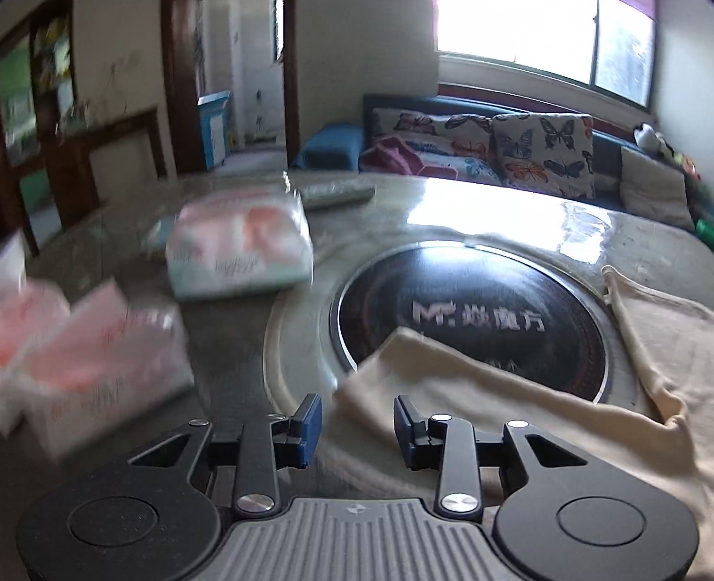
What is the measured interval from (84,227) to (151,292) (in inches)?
12.21

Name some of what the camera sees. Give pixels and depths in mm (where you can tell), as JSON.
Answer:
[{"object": "round black glass plate", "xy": [474, 298]}, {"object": "cream-coloured soft shirt", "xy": [676, 345]}, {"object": "round grey table", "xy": [521, 208], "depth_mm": 476}]

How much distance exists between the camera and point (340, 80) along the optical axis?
66.68 inches

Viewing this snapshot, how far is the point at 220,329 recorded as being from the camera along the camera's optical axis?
0.26 metres

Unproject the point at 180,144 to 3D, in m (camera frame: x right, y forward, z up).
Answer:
(-1.148, 1.968, 0.979)

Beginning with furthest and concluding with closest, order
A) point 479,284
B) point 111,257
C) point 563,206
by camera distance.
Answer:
1. point 563,206
2. point 111,257
3. point 479,284

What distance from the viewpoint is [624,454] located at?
158 millimetres

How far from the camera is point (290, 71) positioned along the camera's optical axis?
5.487ft

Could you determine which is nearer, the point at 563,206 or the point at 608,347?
the point at 608,347

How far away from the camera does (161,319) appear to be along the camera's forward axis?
0.19 meters

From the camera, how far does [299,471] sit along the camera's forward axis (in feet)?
0.55

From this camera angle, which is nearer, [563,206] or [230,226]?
[230,226]

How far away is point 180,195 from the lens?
1.659 ft

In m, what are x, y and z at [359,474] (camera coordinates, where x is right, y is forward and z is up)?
(0.001, 0.167, -0.096)

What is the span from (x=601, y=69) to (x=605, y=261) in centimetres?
295.8

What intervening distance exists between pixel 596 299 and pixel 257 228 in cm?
33.0

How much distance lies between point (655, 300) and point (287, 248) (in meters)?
0.39

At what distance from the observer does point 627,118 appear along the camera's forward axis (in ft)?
6.64
